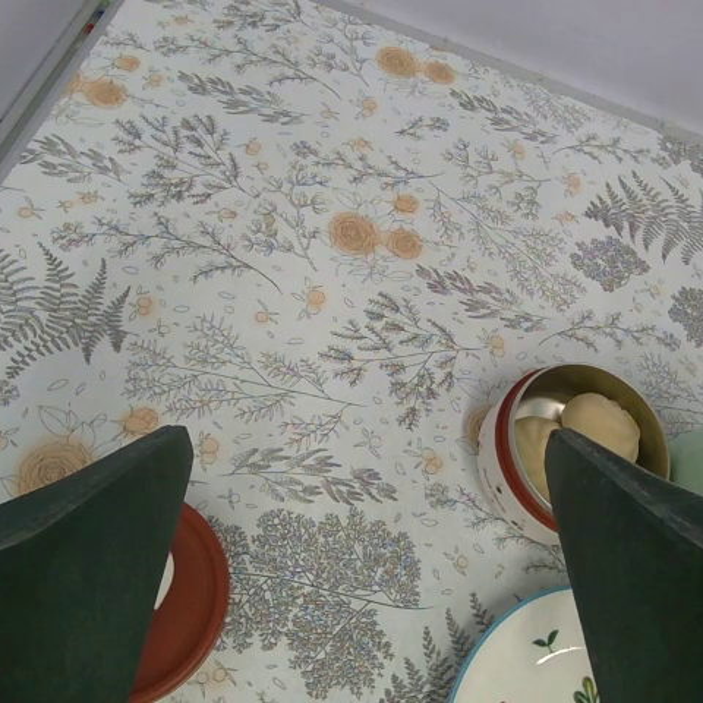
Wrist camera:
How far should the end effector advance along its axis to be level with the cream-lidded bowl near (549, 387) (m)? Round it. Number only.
0.17
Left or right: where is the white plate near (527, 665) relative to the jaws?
right
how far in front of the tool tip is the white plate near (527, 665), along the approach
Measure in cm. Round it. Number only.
2
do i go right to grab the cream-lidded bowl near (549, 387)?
yes
